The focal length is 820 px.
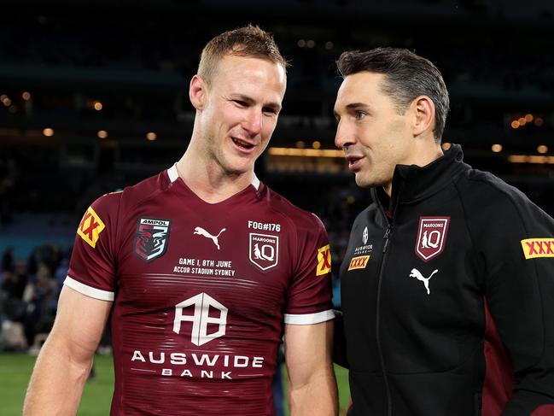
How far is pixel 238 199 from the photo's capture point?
3.34 metres

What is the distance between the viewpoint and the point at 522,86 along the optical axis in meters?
33.9

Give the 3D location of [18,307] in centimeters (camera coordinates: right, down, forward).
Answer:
(-538, 206, 1702)

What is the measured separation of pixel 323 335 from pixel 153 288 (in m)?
0.71

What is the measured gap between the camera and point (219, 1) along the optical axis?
31.2 metres

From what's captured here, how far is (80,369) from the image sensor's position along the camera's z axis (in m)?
3.12

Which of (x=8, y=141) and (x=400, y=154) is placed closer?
(x=400, y=154)

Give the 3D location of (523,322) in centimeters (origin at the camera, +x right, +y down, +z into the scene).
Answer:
(79, 37, 261)

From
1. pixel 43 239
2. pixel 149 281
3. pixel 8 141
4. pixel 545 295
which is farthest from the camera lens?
pixel 8 141

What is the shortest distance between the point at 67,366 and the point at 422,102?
5.43 feet

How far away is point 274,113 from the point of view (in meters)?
3.30

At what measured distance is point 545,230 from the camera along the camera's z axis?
269cm

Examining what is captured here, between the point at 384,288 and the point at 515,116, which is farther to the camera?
the point at 515,116

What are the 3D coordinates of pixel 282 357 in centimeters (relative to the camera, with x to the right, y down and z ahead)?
(8, 190, 1039)

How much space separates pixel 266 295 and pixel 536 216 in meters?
1.06

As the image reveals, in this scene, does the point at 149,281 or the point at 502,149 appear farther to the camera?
the point at 502,149

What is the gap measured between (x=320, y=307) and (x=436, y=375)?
0.63 metres

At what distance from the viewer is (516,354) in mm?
2623

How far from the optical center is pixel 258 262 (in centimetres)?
321

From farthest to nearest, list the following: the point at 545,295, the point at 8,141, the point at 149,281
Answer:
1. the point at 8,141
2. the point at 149,281
3. the point at 545,295

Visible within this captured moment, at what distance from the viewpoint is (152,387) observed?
3.08m

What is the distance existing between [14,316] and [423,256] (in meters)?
15.4

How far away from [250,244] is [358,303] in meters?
0.50
